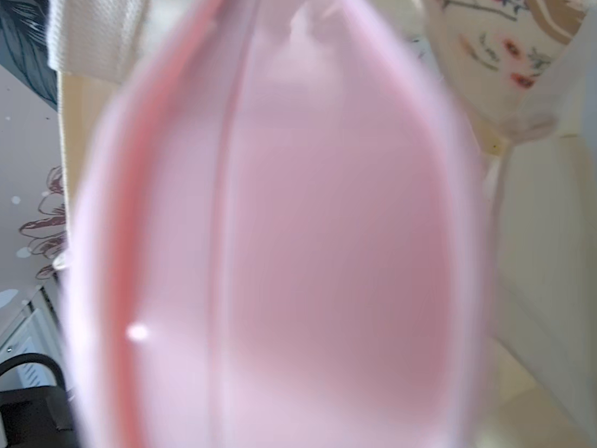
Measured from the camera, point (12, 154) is 0.471 m away.
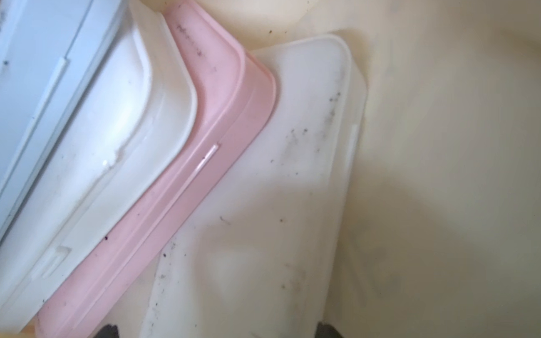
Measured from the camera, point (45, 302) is 0.143 m away.
